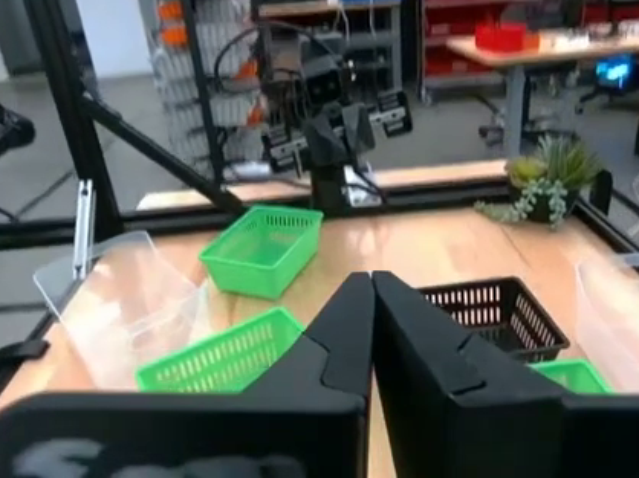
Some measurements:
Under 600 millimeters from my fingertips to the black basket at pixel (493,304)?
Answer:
Yes.
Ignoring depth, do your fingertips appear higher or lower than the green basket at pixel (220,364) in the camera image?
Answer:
Higher.
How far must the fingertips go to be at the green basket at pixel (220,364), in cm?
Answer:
Roughly 40.0 centimeters.
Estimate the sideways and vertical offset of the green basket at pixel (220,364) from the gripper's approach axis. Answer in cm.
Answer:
10.6 centimeters left, 25.2 centimeters down.
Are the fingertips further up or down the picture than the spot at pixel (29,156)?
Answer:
Down.
